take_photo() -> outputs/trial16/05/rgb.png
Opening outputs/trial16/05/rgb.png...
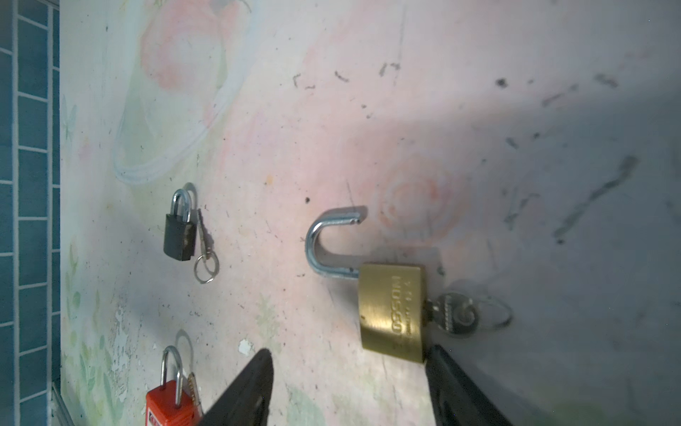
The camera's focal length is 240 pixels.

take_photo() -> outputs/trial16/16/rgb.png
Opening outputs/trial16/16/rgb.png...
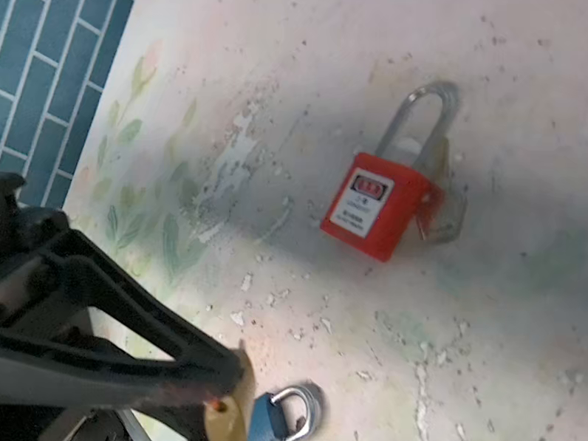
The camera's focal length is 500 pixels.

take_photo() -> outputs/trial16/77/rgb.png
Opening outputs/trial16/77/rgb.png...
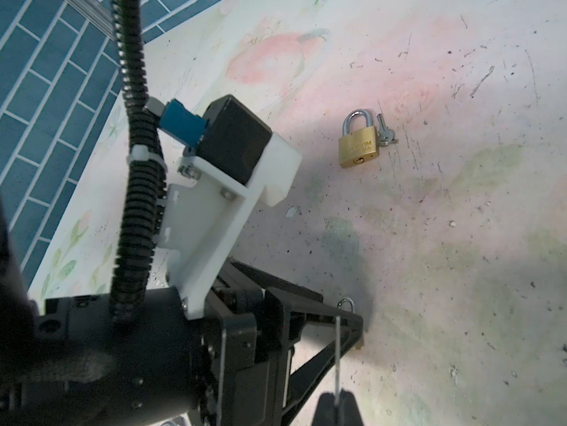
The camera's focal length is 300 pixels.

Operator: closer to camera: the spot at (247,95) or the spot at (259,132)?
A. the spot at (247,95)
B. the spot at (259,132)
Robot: B. the spot at (259,132)
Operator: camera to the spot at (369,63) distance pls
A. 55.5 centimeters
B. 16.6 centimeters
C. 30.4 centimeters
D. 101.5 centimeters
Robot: C. 30.4 centimeters
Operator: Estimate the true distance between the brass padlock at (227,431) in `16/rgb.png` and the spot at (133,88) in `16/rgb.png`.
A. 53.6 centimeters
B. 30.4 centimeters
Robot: A. 53.6 centimeters
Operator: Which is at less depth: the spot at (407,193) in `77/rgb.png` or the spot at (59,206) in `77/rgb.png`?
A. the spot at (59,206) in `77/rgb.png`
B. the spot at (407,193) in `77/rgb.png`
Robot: B. the spot at (407,193) in `77/rgb.png`
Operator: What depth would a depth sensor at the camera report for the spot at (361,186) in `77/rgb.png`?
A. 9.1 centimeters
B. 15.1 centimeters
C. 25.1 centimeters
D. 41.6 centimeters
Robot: C. 25.1 centimeters
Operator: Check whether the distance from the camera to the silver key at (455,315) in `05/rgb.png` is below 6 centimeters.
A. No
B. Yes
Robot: A. No
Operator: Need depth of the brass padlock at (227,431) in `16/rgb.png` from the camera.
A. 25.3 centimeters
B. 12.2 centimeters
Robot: B. 12.2 centimeters
